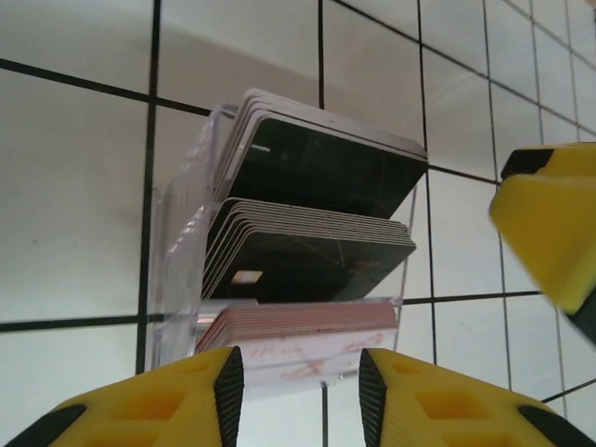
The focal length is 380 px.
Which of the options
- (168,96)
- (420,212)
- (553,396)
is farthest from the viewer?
(553,396)

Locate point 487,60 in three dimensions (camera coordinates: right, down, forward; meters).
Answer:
(0.181, -0.156, 0.360)

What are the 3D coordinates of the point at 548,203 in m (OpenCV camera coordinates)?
(0.069, -0.005, 0.103)

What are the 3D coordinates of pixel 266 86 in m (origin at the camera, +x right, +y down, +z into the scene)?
(-0.018, -0.077, 0.213)

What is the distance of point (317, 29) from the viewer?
0.785 feet

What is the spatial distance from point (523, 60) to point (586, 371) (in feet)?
1.123

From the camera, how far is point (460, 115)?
320 millimetres

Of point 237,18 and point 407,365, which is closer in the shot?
point 407,365

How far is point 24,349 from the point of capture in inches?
5.45

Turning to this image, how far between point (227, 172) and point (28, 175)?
82 millimetres

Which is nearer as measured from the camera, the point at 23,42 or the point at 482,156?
the point at 23,42

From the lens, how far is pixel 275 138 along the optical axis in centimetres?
13.0

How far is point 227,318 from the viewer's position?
13.2 cm

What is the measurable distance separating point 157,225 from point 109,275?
0.030 m

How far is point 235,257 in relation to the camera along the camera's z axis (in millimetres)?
133

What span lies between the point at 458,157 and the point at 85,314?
28.6cm

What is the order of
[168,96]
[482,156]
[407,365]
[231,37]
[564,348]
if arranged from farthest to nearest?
[564,348] → [482,156] → [231,37] → [168,96] → [407,365]

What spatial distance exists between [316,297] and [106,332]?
0.294ft

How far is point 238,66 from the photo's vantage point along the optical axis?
20.4cm

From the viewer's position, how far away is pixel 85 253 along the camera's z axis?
0.153 m

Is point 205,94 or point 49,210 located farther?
point 205,94

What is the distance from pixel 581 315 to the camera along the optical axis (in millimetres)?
95

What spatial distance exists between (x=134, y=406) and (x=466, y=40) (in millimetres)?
383
